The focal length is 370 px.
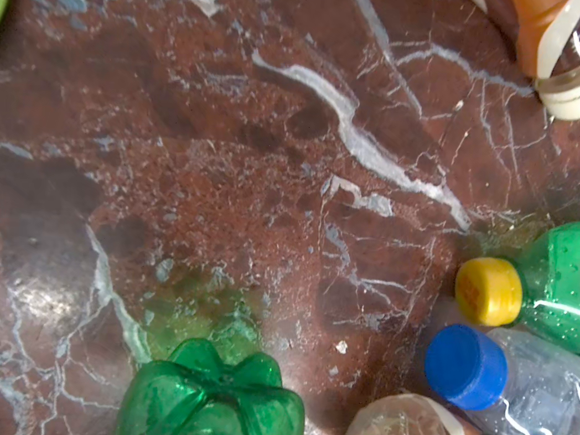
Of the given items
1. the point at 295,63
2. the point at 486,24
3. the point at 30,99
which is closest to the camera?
the point at 30,99

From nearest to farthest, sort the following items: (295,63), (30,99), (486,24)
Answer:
1. (30,99)
2. (295,63)
3. (486,24)

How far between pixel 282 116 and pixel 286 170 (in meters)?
0.020

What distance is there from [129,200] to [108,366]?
0.201 feet

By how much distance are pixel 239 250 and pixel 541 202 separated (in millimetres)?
163

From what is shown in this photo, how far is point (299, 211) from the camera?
160mm

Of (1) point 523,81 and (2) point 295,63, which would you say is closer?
(2) point 295,63

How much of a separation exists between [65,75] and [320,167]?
0.313 ft

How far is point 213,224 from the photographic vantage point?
15.1cm

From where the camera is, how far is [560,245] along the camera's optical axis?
0.170 meters

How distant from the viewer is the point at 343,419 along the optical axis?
0.178 metres

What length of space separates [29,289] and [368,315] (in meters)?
0.138

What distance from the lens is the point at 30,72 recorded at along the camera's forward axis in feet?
0.427

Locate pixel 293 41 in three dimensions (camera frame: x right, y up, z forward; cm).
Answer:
(0.2, 6.3, 15.1)

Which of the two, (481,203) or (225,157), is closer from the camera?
(225,157)

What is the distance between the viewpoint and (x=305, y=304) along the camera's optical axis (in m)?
0.165

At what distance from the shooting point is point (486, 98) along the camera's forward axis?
0.585 feet

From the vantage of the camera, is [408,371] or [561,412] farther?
[408,371]

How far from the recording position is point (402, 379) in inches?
7.28

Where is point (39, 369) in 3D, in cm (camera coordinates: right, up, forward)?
(-9.3, -5.4, 14.0)

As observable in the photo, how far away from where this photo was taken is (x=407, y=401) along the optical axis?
0.150 meters

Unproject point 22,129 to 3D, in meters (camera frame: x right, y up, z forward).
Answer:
(-0.088, 0.026, 0.131)

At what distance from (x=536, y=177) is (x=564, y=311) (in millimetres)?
69
